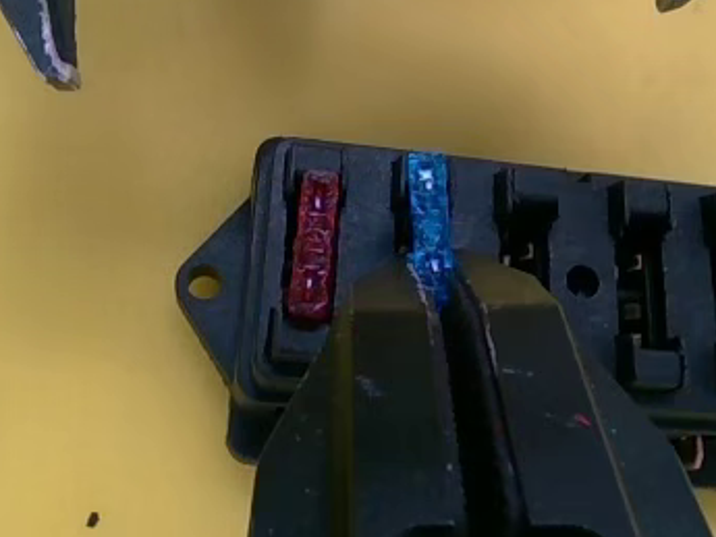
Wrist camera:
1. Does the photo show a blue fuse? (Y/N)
Y
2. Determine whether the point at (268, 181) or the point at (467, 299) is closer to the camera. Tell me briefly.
I'd say the point at (467, 299).
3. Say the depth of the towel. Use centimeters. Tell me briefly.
I can't tell, because I don't see any towel.
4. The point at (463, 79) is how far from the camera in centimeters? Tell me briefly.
The depth is 14.7 cm.
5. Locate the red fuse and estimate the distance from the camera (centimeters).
(314, 245), 10.9 cm
